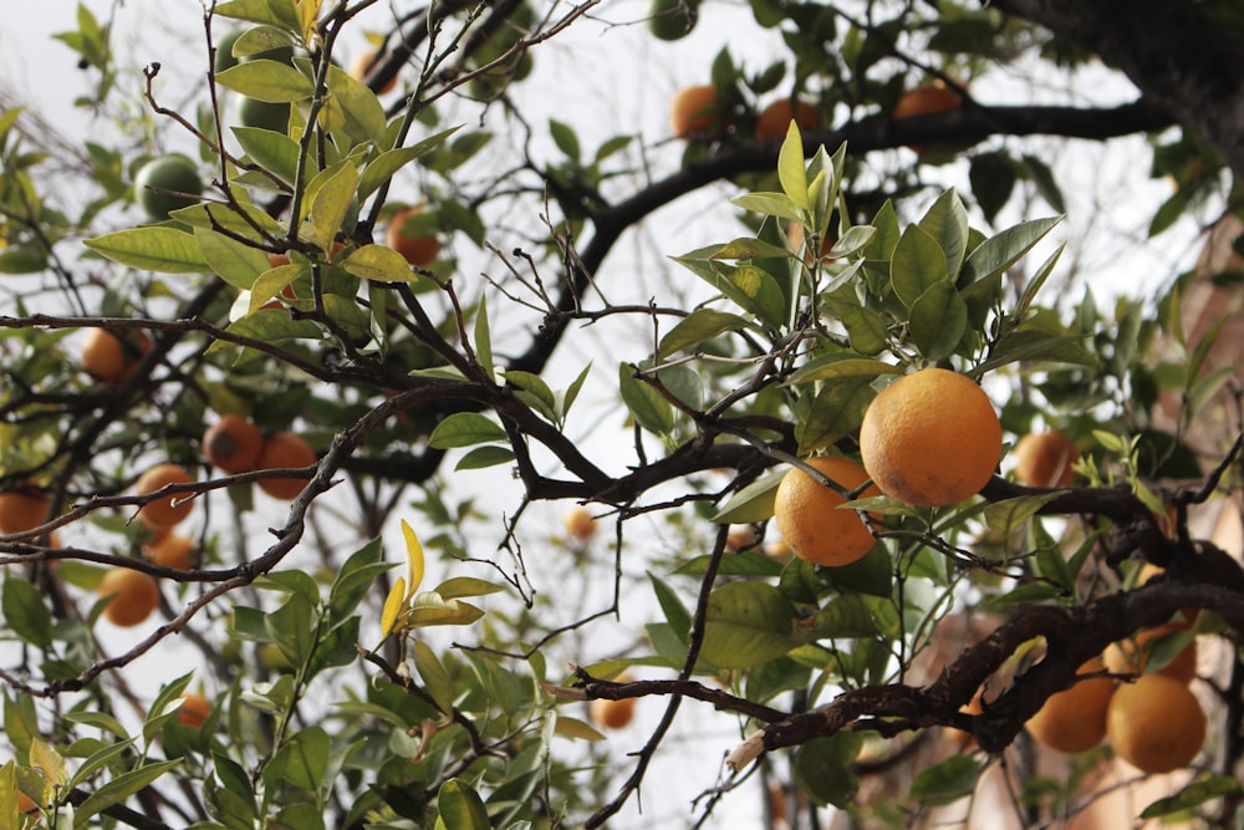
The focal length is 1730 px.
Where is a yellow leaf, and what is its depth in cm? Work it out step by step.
Position in the image: (413, 558)
Edges: (404, 519), (413, 595)
Apparent span = √((413 - 404)² + (595 - 519)²) = 77 px
Physical span ≈ 4.6 cm
Distance = focal length × physical span / apparent span = 1730 × 4.6 / 77 = 103.4 cm
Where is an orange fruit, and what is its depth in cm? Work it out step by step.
Position in the image: (931, 438)
Edges: (860, 453), (1000, 424)
Apparent span = √((1000 - 860)² + (453 - 424)²) = 143 px
Physical span ≈ 7.4 cm
Distance = focal length × physical span / apparent span = 1730 × 7.4 / 143 = 89.5 cm
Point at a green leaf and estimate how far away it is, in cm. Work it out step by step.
Position in the image: (152, 249)
Edges: (83, 242), (207, 261)
Apparent span = √((207 - 83)² + (261 - 242)²) = 125 px
Physical span ≈ 7.1 cm
Distance = focal length × physical span / apparent span = 1730 × 7.1 / 125 = 98.3 cm
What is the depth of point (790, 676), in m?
1.220
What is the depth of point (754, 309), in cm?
99.2
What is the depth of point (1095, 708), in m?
1.324
